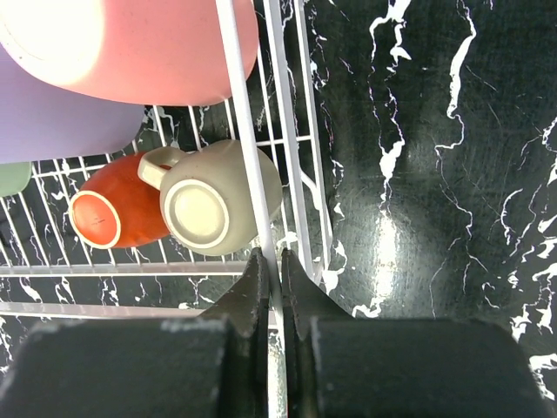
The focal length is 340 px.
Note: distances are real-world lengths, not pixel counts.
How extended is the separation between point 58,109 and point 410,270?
260 millimetres

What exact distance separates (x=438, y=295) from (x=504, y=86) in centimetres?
15.4

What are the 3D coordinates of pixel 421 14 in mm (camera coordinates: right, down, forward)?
(86, -123, 209)

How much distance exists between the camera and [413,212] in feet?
0.818

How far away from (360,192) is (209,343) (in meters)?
0.227

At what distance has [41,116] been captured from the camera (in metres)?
0.185

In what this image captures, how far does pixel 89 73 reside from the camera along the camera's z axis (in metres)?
0.144

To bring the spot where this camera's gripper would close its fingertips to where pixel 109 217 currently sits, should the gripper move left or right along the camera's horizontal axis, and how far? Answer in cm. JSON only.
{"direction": "left", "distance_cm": 10.1}

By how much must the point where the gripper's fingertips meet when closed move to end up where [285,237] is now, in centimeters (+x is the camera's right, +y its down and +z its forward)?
(0.5, 0.1, 13.4)

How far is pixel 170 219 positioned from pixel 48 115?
90mm

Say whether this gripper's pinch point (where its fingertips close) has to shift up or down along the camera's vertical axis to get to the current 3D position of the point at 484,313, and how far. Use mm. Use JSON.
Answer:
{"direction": "down", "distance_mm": 58}

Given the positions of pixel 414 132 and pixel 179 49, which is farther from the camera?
pixel 414 132

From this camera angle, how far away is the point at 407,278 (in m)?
0.267

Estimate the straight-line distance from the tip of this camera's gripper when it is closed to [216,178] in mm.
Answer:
60

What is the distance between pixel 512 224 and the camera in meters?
0.233

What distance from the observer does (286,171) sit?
0.267 m

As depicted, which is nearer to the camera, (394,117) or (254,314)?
(254,314)

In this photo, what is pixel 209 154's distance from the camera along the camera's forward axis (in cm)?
19.7

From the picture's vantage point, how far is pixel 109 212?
20.1 cm

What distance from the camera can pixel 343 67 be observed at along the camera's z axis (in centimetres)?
23.1

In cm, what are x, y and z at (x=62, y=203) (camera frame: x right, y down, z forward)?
(-22.5, -1.0, 34.6)

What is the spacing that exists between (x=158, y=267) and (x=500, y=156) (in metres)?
0.303

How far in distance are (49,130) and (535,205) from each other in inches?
12.12

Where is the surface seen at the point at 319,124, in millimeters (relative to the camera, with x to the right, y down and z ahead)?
(28, -64, 247)

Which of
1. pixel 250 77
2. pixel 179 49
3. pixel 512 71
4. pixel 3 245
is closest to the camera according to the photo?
pixel 179 49

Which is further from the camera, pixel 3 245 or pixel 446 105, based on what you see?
pixel 3 245

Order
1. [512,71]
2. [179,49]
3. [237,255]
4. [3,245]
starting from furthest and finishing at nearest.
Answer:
[3,245] → [237,255] → [512,71] → [179,49]
